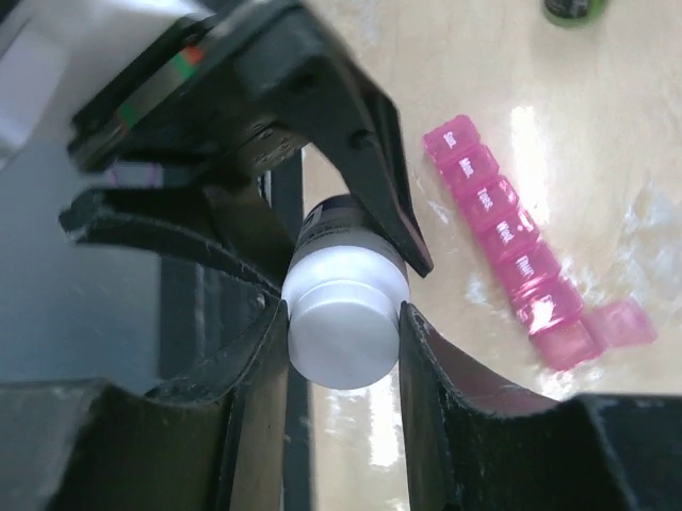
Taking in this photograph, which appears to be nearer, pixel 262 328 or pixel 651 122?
pixel 262 328

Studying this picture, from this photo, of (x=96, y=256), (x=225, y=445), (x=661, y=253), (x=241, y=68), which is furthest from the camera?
(x=96, y=256)

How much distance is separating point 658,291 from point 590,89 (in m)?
0.158

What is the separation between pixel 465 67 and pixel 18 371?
538 mm

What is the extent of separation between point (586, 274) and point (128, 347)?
1.332 feet

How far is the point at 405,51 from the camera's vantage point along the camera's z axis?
370mm

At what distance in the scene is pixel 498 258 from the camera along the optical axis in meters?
0.300

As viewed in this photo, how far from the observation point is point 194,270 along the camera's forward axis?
1.289 ft

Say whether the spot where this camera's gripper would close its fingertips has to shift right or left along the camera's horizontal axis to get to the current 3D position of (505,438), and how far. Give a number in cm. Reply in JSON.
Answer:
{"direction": "right", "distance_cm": 2.0}

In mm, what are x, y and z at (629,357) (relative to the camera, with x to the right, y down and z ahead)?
(192, 65, 285)

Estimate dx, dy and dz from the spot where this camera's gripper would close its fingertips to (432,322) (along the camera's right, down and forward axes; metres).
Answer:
(0.066, 0.029, 0.180)

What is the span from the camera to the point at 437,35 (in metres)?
0.362

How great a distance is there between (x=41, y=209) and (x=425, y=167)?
0.429m

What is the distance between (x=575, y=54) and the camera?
0.325m

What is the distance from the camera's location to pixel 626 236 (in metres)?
0.296

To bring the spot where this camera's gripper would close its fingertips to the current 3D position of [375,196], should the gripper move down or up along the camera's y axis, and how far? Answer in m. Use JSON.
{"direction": "up", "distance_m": 0.042}

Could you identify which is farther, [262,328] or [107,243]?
[107,243]

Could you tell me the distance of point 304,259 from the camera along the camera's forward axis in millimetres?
155

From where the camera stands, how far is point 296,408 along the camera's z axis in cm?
36.4

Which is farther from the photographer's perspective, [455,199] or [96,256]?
[96,256]

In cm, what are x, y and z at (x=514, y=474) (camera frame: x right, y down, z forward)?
(2.0, 2.6, 5.1)

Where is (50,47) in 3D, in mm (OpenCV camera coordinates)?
(-58, -42, 81)

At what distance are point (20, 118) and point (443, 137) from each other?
0.292 metres

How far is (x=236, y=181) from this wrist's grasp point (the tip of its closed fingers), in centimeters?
8.8

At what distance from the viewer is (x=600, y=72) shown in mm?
317

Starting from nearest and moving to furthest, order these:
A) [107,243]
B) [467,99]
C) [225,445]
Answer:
[225,445] → [107,243] → [467,99]

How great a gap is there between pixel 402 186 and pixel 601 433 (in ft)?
0.524
